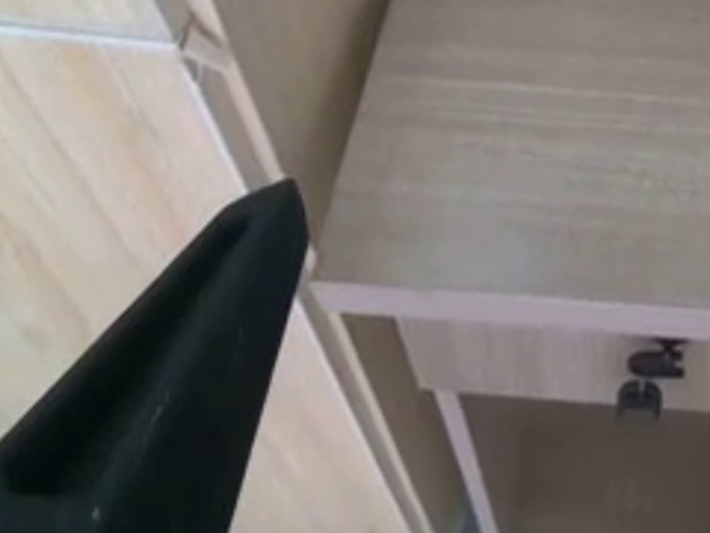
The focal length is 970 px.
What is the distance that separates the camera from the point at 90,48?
444 mm

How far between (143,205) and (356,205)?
11.4 cm

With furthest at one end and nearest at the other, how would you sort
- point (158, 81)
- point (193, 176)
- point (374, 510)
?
1. point (374, 510)
2. point (193, 176)
3. point (158, 81)

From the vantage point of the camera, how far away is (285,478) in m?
0.880

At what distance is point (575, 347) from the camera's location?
501 millimetres

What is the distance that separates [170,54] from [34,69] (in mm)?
72

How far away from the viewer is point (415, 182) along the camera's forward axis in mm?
503

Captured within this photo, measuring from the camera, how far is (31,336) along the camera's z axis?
2.400ft

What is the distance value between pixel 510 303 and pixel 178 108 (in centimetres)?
17.0

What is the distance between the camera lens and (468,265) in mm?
470

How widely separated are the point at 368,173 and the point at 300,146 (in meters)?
0.042

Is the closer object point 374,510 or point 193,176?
point 193,176

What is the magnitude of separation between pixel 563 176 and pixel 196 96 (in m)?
0.176

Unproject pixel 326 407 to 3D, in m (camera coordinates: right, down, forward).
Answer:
(-0.017, 0.100, 0.719)

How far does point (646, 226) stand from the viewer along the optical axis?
0.464 m

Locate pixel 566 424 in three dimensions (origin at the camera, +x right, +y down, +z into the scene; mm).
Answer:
(225, 172, 1043)

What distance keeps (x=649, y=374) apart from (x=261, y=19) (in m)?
0.251

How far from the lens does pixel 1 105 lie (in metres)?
0.500

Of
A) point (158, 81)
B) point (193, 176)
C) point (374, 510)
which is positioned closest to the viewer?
point (158, 81)

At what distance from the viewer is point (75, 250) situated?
60.7 centimetres

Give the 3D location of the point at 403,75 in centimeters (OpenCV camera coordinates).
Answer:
(2.7, -10.2, 54.3)
